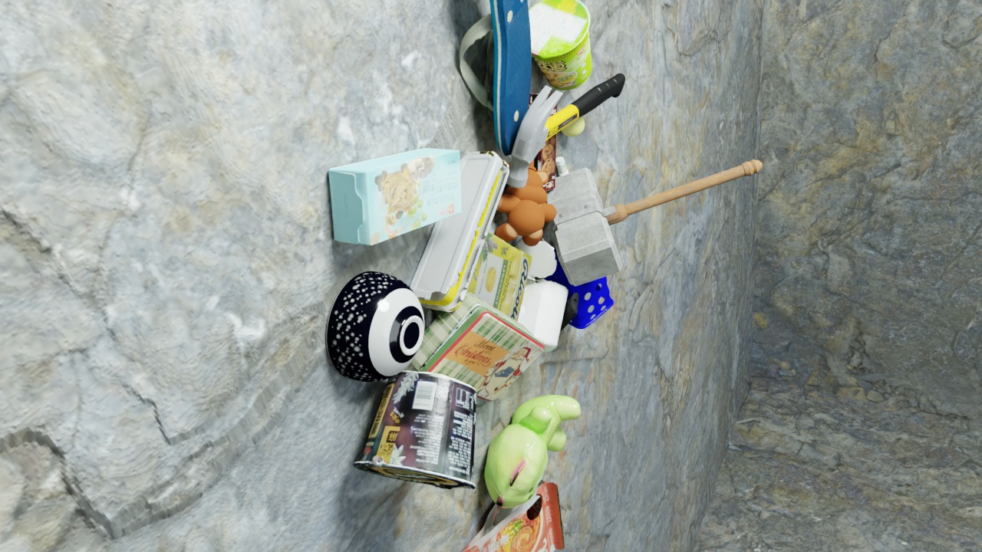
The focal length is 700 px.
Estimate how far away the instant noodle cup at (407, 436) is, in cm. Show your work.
Endpoints: (354, 462), (473, 461)
True size ≈ 13.6 cm
Size in the image = √((473 − 354)² + (462 − 461)²) = 119 px
Depth = focal length × true size ÷ size in the image = 700 × 13.6 ÷ 119 = 80.0 cm
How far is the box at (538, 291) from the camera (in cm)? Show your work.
Endpoints: (543, 240), (545, 351)
True size ≈ 16.7 cm
Size in the image = √((545 − 543)² + (351 − 240)²) = 111 px
Depth = focal length × true size ÷ size in the image = 700 × 16.7 ÷ 111 = 105.3 cm
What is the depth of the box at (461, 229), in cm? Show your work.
Endpoints: (493, 152), (430, 308)
True size ≈ 20.6 cm
Size in the image = √((493 − 430)² + (308 − 152)²) = 168 px
Depth = focal length × true size ÷ size in the image = 700 × 20.6 ÷ 168 = 85.8 cm
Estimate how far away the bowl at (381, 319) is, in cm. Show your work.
Endpoints: (374, 271), (374, 381)
True size ≈ 11.9 cm
Size in the image = 381 − 271 = 110 px
Depth = focal length × true size ÷ size in the image = 700 × 11.9 ÷ 110 = 75.7 cm
